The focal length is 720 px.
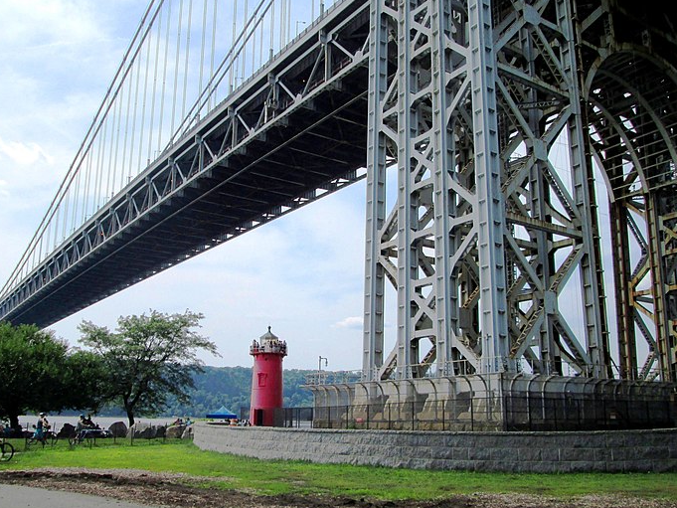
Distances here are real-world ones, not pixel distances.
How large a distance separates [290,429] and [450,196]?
882 centimetres

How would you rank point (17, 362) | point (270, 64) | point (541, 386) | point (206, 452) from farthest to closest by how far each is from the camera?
point (17, 362) → point (270, 64) → point (206, 452) → point (541, 386)

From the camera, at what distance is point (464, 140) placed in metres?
26.4

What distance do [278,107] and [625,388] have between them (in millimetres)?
22991

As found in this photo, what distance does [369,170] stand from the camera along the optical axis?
2612 centimetres

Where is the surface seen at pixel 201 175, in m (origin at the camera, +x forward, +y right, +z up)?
(44.21, -8.51, 4.87)

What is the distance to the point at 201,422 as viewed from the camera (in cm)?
3055

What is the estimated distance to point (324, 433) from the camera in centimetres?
1929

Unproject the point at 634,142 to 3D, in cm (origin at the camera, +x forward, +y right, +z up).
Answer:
(3830, 1565, 589)

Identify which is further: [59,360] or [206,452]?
[59,360]

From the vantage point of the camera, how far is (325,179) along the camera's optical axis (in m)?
46.3

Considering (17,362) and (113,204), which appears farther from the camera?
(113,204)

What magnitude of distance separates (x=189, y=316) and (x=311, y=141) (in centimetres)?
2030

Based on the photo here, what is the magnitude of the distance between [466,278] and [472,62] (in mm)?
7773

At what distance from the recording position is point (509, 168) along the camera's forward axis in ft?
84.4

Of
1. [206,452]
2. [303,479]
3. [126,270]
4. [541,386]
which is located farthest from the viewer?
[126,270]

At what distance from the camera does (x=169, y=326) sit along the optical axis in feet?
174

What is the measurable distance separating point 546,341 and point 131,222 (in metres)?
38.6

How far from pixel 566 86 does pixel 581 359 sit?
9.47 meters

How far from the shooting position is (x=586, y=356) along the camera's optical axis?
73.6 ft

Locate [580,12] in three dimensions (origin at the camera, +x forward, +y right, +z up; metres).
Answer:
(30.47, 10.17, 10.18)

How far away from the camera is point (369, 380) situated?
23.8 metres

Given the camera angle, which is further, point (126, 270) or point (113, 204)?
point (126, 270)
